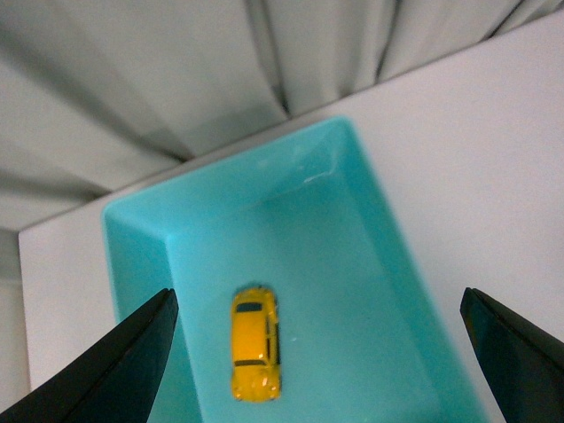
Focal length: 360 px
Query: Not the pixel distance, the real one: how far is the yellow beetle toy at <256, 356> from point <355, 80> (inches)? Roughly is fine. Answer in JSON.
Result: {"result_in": 12}
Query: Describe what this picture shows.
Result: A yellow toy car sits inside a teal bin on a pale surface, with grey fabric-like folds behind it and two dark gripper fingers at the lower edges.
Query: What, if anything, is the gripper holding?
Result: The gripper is not holding anything.
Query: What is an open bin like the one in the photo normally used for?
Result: It is normally used for holding or storing things.
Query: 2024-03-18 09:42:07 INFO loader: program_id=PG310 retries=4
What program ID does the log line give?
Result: PG310
